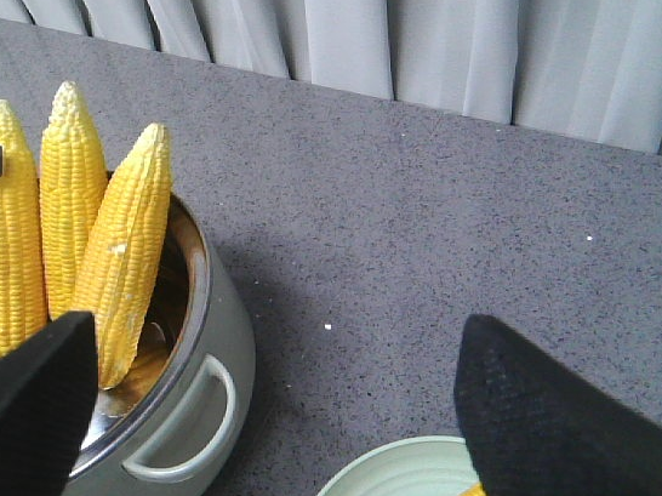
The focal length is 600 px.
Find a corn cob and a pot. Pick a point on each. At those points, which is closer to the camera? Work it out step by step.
Corn cob: at (73, 172), depth ≈ 39.2 cm
Pot: at (163, 433), depth ≈ 31.7 cm
Compare the depths: 31.7 < 39.2
Closer: pot
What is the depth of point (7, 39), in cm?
89.6
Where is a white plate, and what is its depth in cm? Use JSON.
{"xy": [407, 478], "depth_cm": 38.1}
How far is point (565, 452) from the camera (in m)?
0.081
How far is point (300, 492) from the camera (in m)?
0.401
